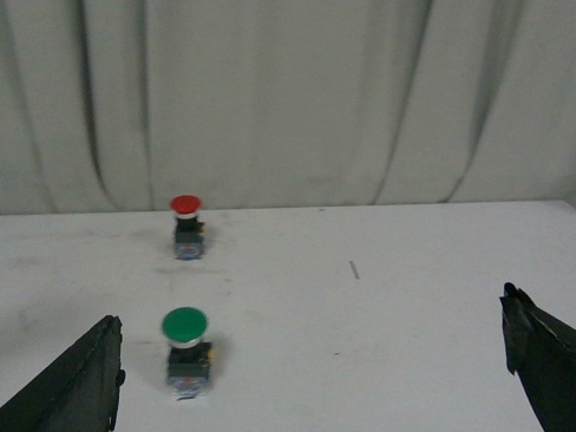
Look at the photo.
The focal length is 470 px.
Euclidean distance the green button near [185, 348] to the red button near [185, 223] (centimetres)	21.3
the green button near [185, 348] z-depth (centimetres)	37.9
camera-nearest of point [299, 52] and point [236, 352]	point [236, 352]
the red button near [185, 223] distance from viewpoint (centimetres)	56.3
